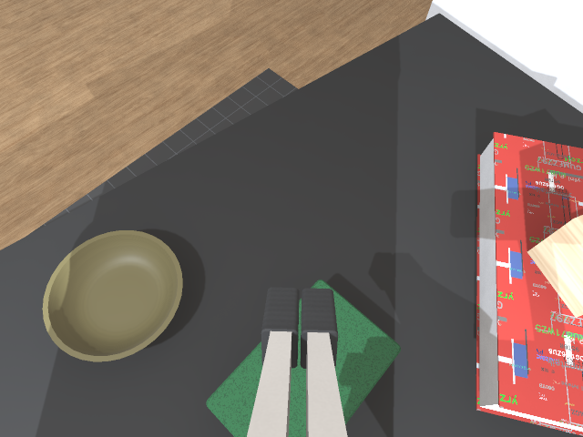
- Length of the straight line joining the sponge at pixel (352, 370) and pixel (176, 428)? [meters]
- 0.103 metres.
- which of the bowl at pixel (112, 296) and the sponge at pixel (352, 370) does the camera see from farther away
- The bowl.
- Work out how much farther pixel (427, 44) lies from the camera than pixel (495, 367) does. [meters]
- 0.157 metres.
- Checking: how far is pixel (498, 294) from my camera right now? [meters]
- 0.232 metres.
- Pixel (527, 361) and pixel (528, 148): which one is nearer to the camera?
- Pixel (527, 361).
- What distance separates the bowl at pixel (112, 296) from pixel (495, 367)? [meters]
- 0.230 metres.
